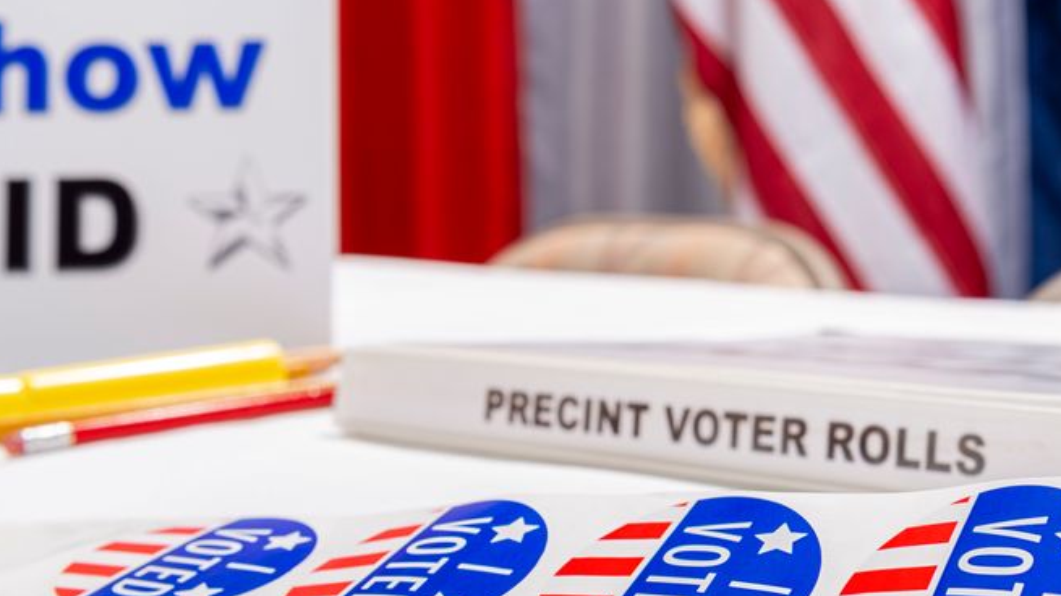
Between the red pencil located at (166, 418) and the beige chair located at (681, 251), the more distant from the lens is the beige chair.
